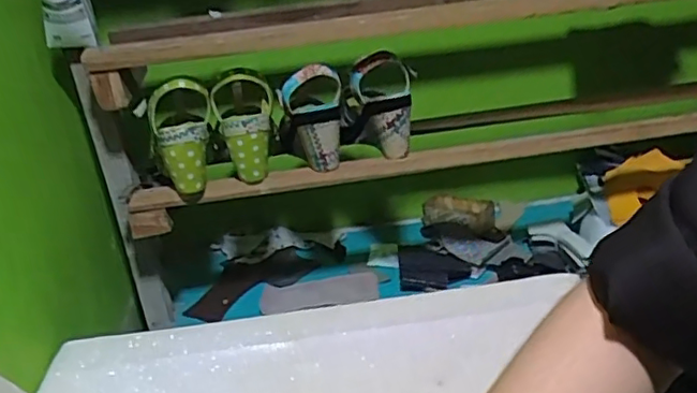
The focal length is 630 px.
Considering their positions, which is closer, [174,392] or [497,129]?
[174,392]

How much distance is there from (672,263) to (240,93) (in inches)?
27.90

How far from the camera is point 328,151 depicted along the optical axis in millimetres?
816

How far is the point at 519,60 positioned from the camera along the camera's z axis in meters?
1.140

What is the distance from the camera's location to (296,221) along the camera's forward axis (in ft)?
3.827

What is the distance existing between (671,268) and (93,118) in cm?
71.9

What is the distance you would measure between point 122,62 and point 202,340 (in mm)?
332

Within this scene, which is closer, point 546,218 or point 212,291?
point 212,291

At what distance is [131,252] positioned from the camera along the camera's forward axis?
2.933ft

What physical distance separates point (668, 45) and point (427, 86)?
18.24 inches

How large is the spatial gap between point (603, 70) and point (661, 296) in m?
0.934

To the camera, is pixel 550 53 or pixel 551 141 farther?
pixel 550 53

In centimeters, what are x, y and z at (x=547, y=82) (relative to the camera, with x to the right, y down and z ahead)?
(36.6, -21.0, 115.5)

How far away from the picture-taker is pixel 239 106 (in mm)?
946

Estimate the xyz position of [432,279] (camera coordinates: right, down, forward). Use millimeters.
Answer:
(134, 132, 997)

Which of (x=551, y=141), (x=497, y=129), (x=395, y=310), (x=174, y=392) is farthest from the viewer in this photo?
(x=497, y=129)

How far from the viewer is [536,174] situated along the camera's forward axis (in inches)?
49.55

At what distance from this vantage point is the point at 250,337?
0.694 metres

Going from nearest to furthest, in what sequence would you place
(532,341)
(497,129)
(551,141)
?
1. (532,341)
2. (551,141)
3. (497,129)

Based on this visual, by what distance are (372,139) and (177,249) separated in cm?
44.9

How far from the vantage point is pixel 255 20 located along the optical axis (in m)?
0.846

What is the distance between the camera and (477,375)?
634mm

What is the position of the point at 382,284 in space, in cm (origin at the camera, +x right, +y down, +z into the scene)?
(5.5, 14.3, 103.0)
